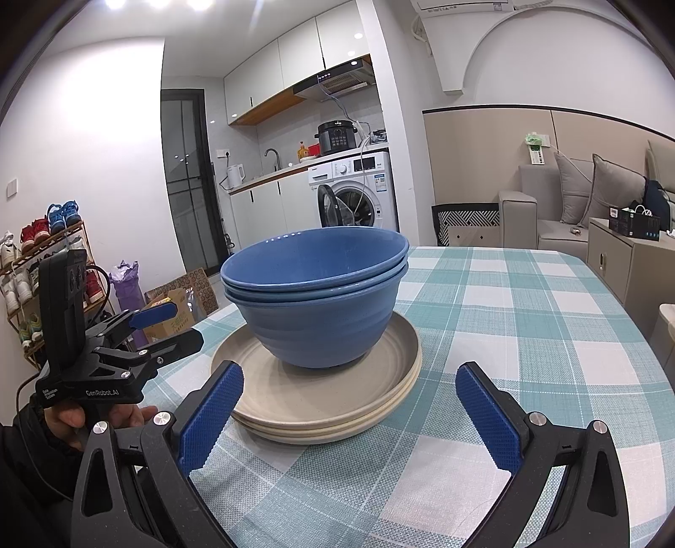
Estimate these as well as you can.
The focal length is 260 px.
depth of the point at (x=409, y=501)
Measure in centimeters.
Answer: 11.8
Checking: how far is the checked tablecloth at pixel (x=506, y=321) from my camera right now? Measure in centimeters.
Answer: 28.3
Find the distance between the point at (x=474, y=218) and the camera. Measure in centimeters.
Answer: 177.0
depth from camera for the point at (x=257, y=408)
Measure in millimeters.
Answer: 190
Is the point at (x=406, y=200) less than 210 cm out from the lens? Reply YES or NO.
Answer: YES
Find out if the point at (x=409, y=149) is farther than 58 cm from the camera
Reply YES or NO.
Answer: YES
